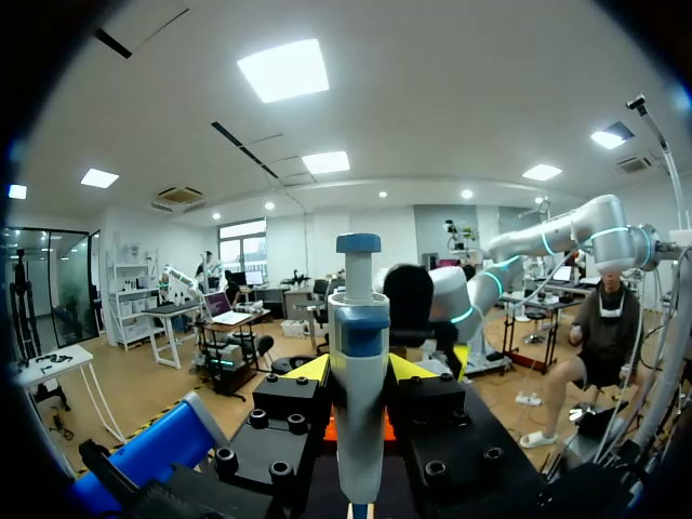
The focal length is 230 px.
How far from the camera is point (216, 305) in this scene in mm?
1872

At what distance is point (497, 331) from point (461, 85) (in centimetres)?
339.4

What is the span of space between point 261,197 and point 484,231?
5.328 meters

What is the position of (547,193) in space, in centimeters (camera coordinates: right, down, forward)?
(419.5, -171.2, 354.3)

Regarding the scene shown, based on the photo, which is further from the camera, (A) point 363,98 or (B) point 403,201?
(B) point 403,201

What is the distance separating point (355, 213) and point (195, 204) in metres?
3.644

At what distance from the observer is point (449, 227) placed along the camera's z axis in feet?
7.279

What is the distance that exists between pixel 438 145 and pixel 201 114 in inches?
108.86

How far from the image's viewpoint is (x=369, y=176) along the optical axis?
12.217 feet

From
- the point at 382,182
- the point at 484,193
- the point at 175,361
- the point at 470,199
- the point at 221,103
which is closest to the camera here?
the point at 221,103

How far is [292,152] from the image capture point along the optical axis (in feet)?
8.513

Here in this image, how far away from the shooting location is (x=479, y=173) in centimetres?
335.4

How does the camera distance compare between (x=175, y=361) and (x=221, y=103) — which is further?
(x=175, y=361)

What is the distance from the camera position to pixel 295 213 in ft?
17.623

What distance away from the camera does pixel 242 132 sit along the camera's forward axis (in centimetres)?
187.6

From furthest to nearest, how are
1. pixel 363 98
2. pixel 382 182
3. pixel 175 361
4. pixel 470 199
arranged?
1. pixel 470 199
2. pixel 382 182
3. pixel 175 361
4. pixel 363 98

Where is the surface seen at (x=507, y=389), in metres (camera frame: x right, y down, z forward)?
(1.343, 1.065, 1.523)

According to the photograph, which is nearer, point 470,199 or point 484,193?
point 484,193

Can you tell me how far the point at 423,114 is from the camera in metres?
1.892

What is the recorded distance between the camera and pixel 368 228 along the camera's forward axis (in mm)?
5373

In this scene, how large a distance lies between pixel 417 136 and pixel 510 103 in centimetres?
123.5

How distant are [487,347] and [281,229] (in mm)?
5017

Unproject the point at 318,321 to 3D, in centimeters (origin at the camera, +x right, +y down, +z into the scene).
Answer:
(-49.6, 65.6, 287.7)
